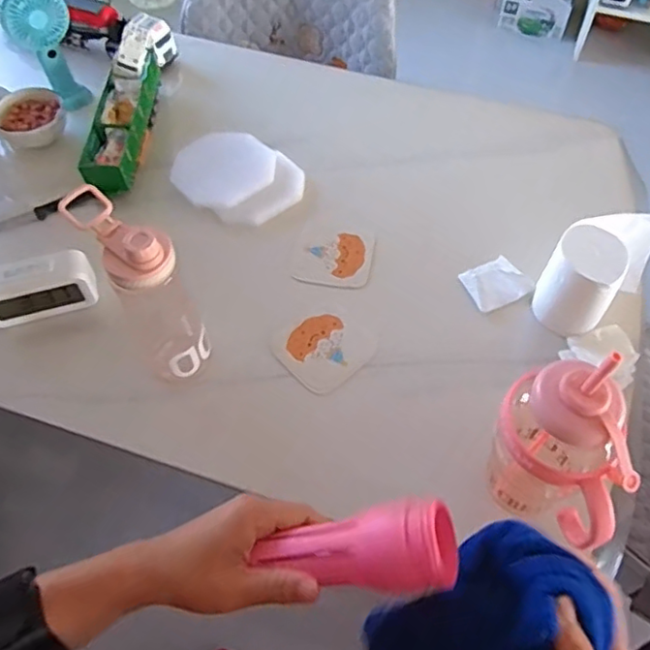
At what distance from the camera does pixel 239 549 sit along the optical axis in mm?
390

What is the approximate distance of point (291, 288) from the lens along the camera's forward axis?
2.726 feet

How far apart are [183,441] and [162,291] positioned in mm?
225

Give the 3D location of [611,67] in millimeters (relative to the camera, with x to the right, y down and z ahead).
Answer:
(1095, -982, 2174)

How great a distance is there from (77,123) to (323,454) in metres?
0.695

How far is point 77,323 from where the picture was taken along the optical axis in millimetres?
832

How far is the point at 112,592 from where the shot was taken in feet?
1.275

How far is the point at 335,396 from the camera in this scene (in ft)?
2.506

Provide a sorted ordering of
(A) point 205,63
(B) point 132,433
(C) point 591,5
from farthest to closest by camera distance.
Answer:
(C) point 591,5, (A) point 205,63, (B) point 132,433

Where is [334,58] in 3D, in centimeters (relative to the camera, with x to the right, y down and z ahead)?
(2.0, -54.9, 120.1)

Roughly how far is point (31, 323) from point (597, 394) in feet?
2.284

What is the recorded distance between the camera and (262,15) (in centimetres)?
119.7

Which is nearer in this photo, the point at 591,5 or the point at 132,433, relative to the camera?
the point at 132,433

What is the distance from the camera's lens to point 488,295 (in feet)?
2.667

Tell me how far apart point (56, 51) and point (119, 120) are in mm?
179

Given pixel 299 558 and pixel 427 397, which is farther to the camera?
pixel 427 397

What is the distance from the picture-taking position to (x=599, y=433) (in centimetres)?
48.6

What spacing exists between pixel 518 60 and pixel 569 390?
225.2 cm

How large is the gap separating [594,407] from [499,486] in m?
0.191

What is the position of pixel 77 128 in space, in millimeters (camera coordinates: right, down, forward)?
(-416, -332, 1013)

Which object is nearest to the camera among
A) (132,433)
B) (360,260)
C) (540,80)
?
(132,433)

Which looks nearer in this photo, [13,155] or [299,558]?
[299,558]

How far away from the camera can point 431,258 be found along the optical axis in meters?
0.854
